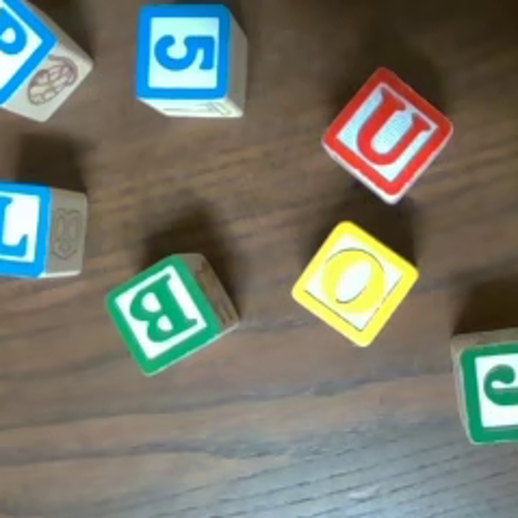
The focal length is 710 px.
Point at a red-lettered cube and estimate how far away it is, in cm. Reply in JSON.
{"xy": [389, 133], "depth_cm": 21.8}
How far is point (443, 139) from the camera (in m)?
0.216
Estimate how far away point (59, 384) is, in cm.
26.4
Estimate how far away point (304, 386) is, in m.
0.254
